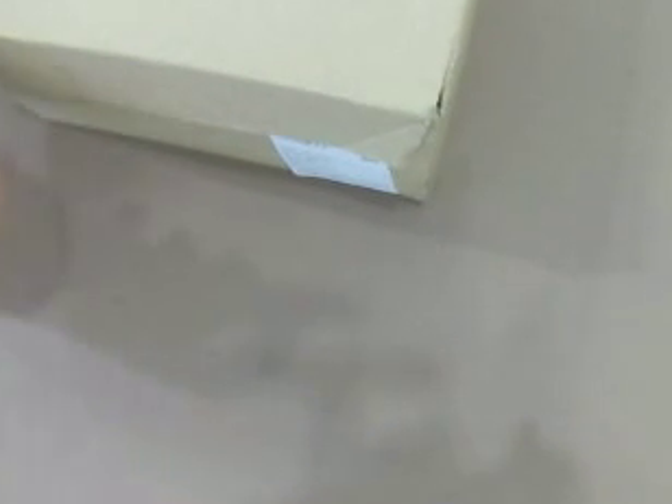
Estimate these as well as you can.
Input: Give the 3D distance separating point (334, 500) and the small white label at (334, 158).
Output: Roughly 16.1 cm.
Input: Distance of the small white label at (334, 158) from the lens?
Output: Roughly 34.9 cm.
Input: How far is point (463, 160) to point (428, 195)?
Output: Roughly 2.6 cm.
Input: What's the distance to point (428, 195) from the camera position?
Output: Roughly 39.1 cm.
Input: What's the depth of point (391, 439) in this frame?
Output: Roughly 37.2 cm.
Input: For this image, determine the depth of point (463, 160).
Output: Roughly 39.4 cm.
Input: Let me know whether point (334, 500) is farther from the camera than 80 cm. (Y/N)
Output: N.
